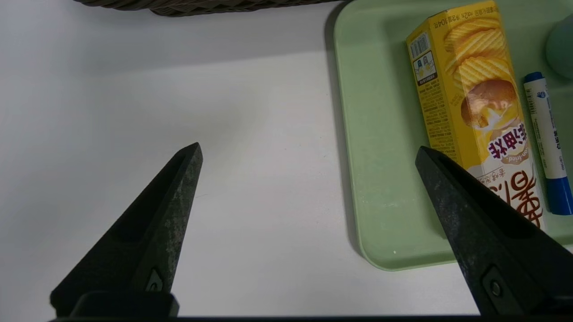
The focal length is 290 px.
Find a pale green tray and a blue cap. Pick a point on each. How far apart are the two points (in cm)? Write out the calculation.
Pale green tray: at (403, 242), depth ≈ 29.2 cm
Blue cap: at (560, 199), depth ≈ 28.4 cm
Difference in the image plane ≈ 15.9 cm
Depth difference = 29.2 − 28.4 = 0.8 cm
Straight-line distance = √(difference in the image plane² + depth difference²) = √(15.9² + 0.8²) = 15.9 cm
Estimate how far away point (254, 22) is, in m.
0.29
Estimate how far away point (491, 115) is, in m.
0.23
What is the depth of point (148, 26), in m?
0.29
